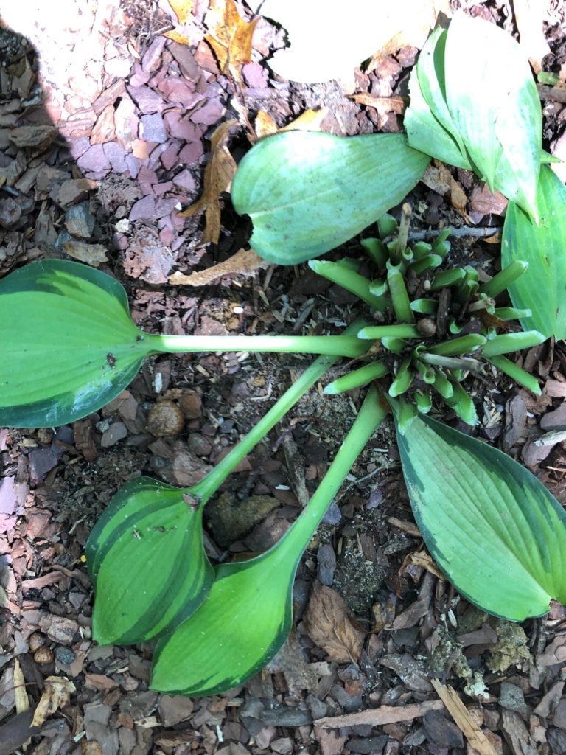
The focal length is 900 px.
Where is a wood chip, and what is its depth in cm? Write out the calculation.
Location: (381, 715)
Opposite edges: (316, 724), (443, 705)
Apparent size = sqrt((443 - 316)^2 + (724 - 705)^2) = 128 px
True size ≈ 8.2 cm
Depth = focal length * true size / apparent size = 900 * 8.2 / 128 = 57.7 cm
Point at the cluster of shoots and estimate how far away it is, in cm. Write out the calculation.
Location: (429, 321)
Opposite edges: (363, 247), (539, 391)
Apparent size = sqrt((539 - 363)^2 + (391 - 247)^2) = 227 px
True size ≈ 14.2 cm
Depth = focal length * true size / apparent size = 900 * 14.2 / 227 = 56.3 cm
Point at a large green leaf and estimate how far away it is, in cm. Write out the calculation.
Location: (253, 595)
Opposite edges: (183, 692), (384, 409)
Apparent size = sqrt((384 - 183)^2 + (692 - 409)^2) = 347 px
True size ≈ 20.7 cm
Depth = focal length * true size / apparent size = 900 * 20.7 / 347 = 53.7 cm
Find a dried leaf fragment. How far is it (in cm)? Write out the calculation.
Location: (215, 183)
Opposite edges: (205, 242), (227, 121)
Apparent size = sqrt((227 - 205)^2 + (242 - 121)^2) = 123 px
True size ≈ 8.0 cm
Depth = focal length * true size / apparent size = 900 * 8.0 / 123 = 58.5 cm
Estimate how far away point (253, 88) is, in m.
0.593
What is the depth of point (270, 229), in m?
0.554
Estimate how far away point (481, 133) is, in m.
0.553
